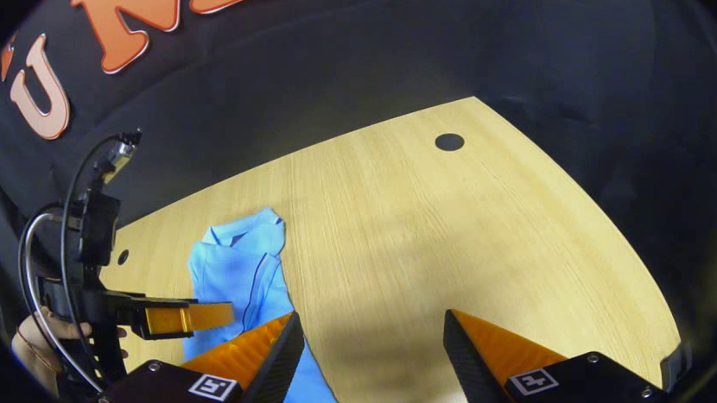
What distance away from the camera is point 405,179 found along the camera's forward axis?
0.433 meters

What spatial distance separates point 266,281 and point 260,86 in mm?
363

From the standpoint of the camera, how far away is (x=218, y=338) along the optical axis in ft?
0.943

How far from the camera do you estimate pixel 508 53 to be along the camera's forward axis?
432mm

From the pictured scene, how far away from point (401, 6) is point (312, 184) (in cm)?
38.8

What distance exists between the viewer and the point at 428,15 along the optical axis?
354mm

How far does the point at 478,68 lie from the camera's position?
1.545 ft

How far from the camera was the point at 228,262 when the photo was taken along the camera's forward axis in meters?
0.391

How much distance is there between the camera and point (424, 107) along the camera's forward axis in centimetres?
55.9

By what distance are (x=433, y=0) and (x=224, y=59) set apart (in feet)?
1.180

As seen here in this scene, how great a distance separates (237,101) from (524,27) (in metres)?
0.583

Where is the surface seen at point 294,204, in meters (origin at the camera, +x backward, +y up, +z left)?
(-0.470, -0.007, 0.111)

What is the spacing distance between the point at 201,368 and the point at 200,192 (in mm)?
626

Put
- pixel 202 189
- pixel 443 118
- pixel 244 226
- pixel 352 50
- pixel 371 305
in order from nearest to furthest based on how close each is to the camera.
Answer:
pixel 371 305, pixel 352 50, pixel 244 226, pixel 443 118, pixel 202 189

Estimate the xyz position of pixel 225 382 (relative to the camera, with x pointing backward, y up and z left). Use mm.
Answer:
(-67, -70, 46)

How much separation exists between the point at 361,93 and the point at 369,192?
0.224 metres

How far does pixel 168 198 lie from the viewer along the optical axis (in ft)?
1.953

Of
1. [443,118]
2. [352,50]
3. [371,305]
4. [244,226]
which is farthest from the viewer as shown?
[443,118]

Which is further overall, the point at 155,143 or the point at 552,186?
the point at 155,143

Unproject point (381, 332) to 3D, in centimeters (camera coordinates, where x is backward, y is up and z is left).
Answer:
(-26.8, -16.1, -2.4)

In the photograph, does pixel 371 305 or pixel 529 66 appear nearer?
pixel 371 305

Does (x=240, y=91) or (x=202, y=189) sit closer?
(x=240, y=91)

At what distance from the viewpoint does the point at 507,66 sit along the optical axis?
0.460 m
